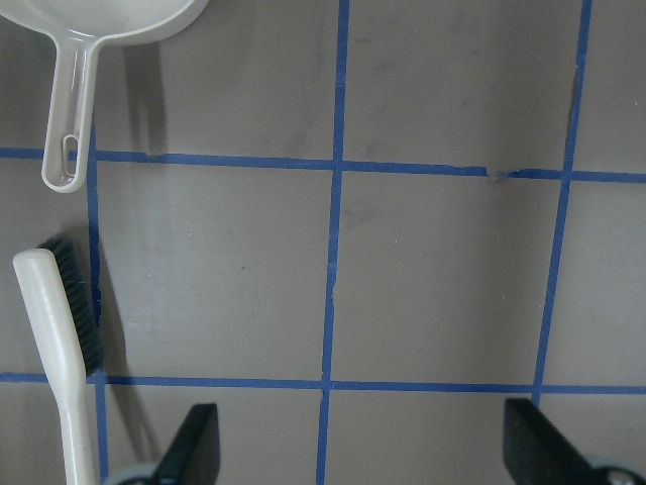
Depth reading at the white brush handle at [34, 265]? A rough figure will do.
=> 42 cm.
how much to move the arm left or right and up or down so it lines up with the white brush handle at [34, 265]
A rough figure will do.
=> Left 28 cm and up 1 cm.
